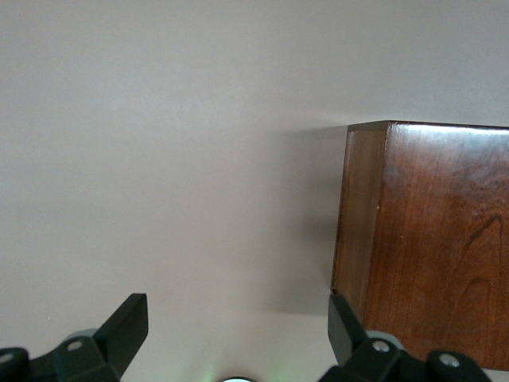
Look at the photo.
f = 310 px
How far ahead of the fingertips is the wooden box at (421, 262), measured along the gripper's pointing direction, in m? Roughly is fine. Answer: 0.25
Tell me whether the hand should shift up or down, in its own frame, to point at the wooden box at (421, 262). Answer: down
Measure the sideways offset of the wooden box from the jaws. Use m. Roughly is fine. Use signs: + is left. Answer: -0.24
